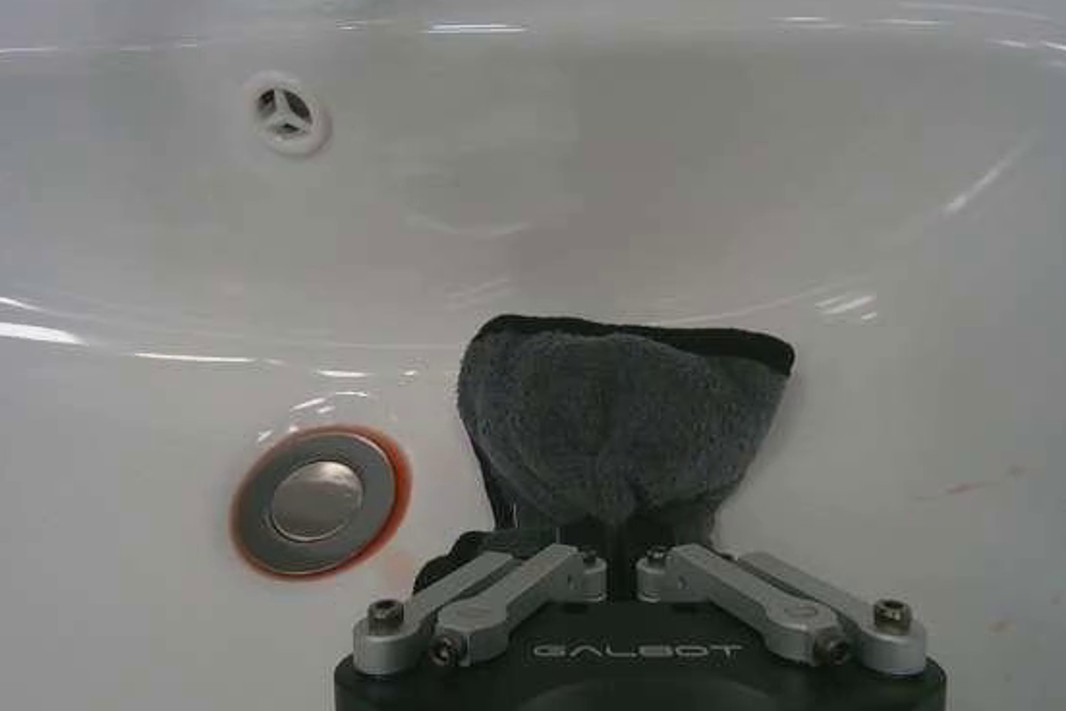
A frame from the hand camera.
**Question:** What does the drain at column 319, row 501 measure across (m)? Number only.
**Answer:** 0.06

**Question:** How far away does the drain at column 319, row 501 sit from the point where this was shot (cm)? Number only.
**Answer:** 28

